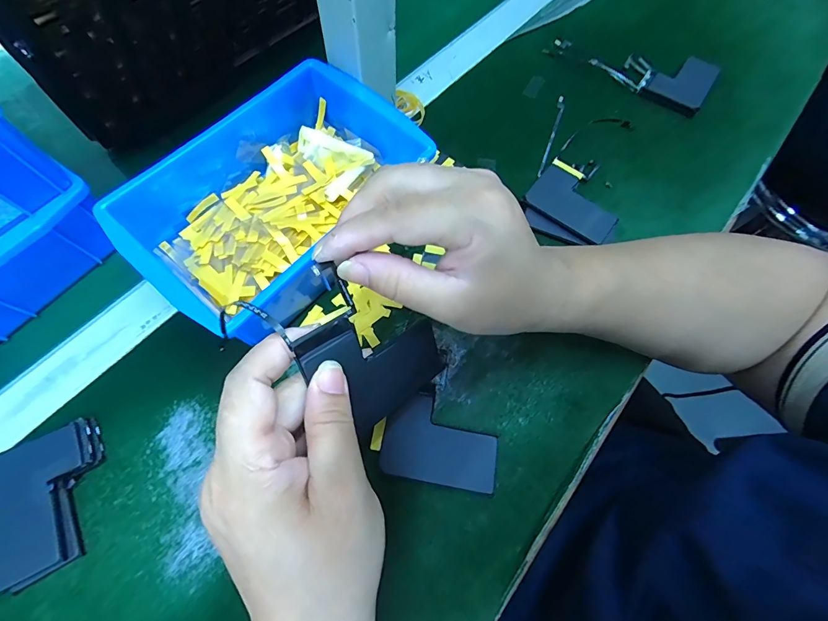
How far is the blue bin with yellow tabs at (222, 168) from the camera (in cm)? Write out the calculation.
Opposite edges: (369, 88), (161, 295)
Physical size ≈ 22.2 cm
Size in pixels = √((369 - 161)² + (295 - 88)²) = 293 px
Focal length ≈ 360 px
Distance from the camera = focal length × physical size / size in pixels = 360 × 22.2 / 293 = 27.3 cm
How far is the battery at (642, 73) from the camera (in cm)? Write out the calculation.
Opposite edges: (556, 39), (703, 102)
Physical size ≈ 16.9 cm
Size in pixels = √((703 - 556)² + (102 - 39)²) = 160 px
Distance from the camera = focal length × physical size / size in pixels = 360 × 16.9 / 160 = 38.0 cm
